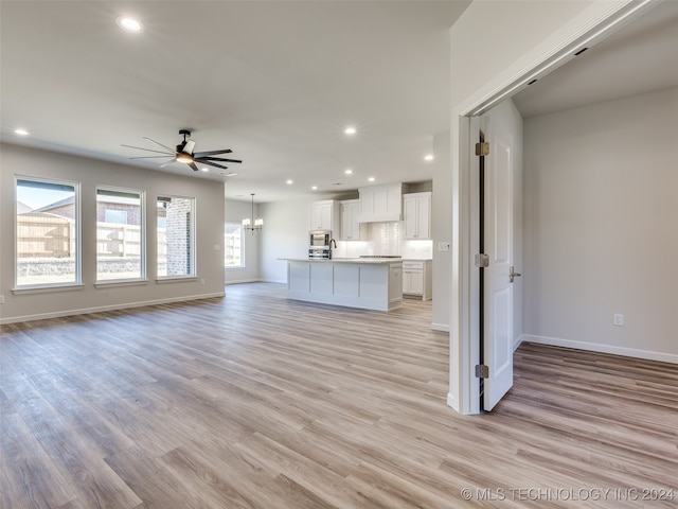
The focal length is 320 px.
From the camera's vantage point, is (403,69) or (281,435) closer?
(281,435)

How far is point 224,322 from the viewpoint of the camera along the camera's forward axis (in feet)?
16.9

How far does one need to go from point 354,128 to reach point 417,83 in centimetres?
139

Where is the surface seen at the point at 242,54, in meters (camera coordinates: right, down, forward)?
(-0.83, -1.70, 2.71)

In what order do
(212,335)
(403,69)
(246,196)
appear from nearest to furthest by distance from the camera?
1. (403,69)
2. (212,335)
3. (246,196)

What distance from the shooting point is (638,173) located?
342 centimetres

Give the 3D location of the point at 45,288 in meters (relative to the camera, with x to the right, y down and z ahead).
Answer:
(-5.02, 0.59, 5.44)

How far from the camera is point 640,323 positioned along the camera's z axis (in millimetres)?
3398

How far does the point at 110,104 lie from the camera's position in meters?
3.64

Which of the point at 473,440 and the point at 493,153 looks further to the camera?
the point at 493,153

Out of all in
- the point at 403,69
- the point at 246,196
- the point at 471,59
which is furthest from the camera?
the point at 246,196

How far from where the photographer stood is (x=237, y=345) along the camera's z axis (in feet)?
13.0

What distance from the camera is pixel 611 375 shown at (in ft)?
9.62

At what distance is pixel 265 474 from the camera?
1689mm

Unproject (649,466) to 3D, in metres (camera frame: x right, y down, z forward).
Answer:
(1.69, 1.15, 1.73)

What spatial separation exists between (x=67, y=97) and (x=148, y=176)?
11.3 ft

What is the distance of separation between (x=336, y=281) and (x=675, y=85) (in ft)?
17.8

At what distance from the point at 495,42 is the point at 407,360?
2.84 meters

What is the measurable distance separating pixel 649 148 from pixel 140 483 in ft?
16.9

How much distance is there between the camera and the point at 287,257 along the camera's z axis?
1095 centimetres

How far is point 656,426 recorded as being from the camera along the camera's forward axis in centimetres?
210

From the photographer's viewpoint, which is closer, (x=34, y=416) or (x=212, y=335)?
(x=34, y=416)

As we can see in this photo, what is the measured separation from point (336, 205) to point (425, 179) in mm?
2774
